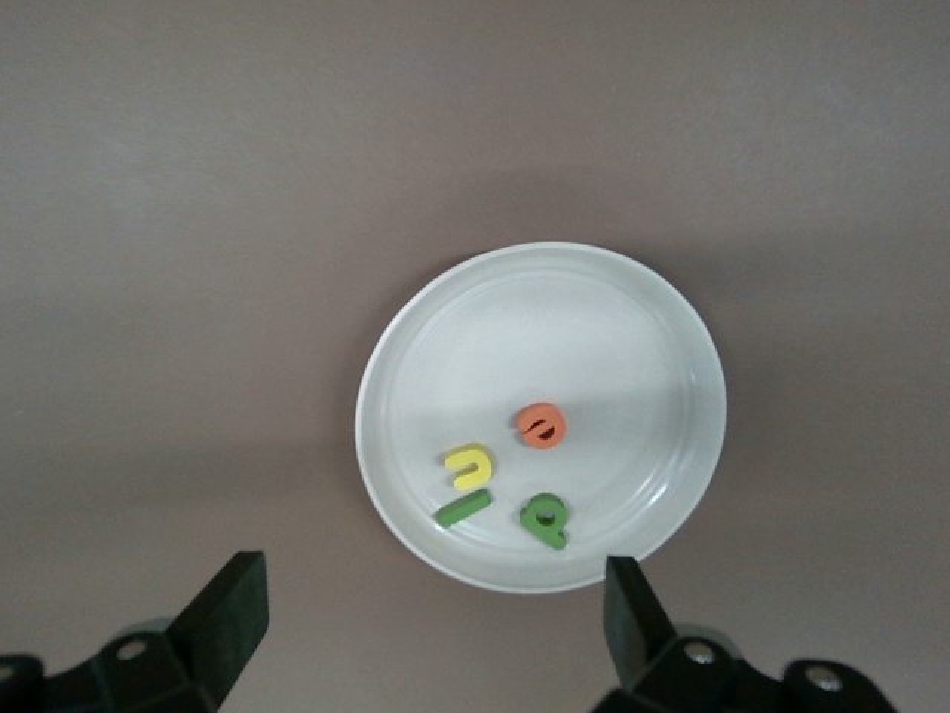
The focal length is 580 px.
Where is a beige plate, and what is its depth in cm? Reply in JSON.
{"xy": [391, 358], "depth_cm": 29.7}
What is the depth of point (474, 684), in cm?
37.4
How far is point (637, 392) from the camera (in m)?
0.32
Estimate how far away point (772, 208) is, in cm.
30.7
